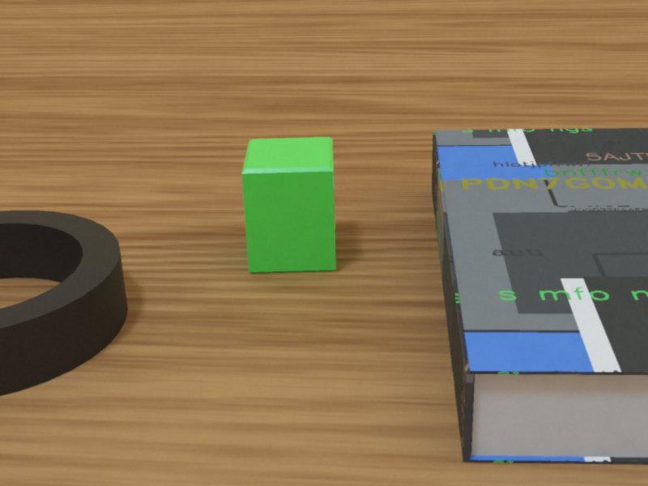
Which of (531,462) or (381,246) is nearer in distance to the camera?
(531,462)

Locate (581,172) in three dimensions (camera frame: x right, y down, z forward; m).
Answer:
(0.104, -0.028, 0.389)

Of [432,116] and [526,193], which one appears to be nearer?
[526,193]

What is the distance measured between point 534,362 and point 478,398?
1.8 cm

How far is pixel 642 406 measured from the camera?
0.261 metres

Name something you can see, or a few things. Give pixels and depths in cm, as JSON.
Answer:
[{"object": "block", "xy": [289, 205], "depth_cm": 36.9}]

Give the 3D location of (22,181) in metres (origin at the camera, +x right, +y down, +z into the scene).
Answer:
(-0.153, -0.031, 0.485)

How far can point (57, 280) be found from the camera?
0.381m

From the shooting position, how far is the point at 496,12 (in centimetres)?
82.6

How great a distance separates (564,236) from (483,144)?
0.100 metres

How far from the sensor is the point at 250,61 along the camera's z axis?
695 millimetres

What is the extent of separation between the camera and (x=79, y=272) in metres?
0.334

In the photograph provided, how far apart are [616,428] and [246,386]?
4.51 inches

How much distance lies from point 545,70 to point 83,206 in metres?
0.343

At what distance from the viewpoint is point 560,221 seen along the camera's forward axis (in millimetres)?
345

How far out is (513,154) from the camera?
0.411m

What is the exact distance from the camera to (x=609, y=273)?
30.7 cm
